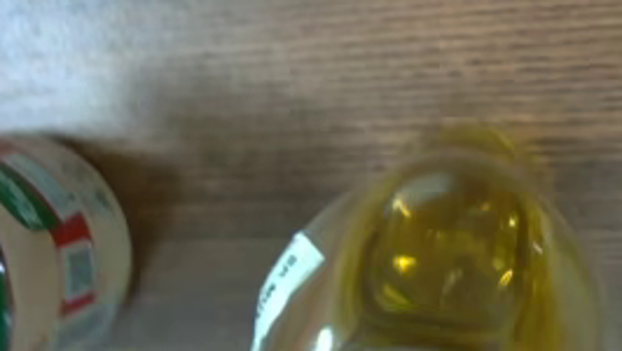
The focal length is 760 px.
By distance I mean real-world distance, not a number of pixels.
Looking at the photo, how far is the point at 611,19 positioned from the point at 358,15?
0.068 m

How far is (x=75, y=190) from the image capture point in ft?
0.688

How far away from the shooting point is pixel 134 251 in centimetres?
23.3

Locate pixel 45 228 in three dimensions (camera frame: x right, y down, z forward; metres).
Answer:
(-0.061, 0.013, 0.189)

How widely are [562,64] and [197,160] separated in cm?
10.6

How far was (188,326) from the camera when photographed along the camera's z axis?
23.1cm

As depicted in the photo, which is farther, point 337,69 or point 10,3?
point 10,3

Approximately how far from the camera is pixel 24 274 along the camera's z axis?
0.180m

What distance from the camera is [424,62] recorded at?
20.6cm

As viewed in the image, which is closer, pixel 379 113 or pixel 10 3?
pixel 379 113

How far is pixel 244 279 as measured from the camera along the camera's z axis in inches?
8.87

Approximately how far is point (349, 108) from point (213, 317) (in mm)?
73

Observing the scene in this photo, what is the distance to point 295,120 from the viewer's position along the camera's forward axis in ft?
0.712

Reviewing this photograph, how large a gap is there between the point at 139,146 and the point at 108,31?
0.109ft

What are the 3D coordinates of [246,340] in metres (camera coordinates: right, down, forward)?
(-0.018, 0.049, 0.227)

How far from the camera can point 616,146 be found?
19.6cm

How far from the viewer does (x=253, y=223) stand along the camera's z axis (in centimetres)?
22.3

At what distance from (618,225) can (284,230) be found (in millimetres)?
94

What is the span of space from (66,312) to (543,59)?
0.137 metres

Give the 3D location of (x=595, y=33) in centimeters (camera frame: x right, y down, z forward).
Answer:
(7.6, -3.8, 19.5)
